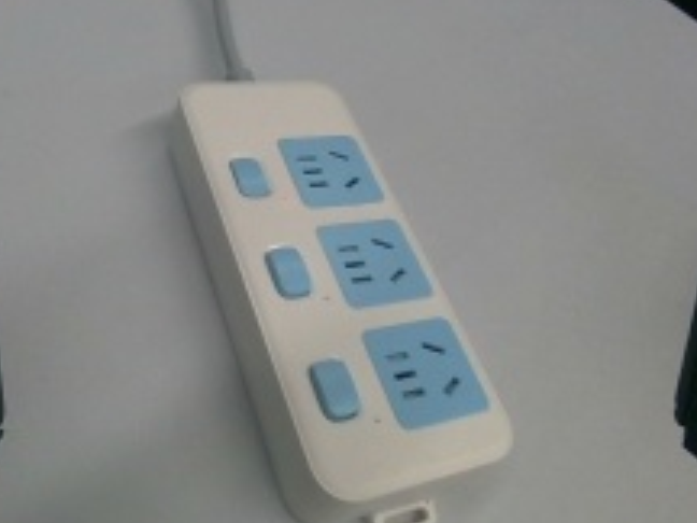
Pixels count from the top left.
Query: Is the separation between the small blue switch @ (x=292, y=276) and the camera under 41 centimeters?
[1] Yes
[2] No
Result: [1]
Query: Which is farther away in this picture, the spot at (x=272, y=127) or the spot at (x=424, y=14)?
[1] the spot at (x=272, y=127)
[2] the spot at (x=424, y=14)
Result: [2]
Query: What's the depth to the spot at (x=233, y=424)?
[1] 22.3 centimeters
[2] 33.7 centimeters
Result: [1]
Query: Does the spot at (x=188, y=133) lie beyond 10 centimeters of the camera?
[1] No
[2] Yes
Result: [2]
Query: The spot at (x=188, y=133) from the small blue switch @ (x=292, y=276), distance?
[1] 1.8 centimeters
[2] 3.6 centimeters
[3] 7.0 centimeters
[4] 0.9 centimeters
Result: [3]
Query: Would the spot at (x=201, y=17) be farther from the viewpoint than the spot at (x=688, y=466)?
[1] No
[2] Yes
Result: [2]
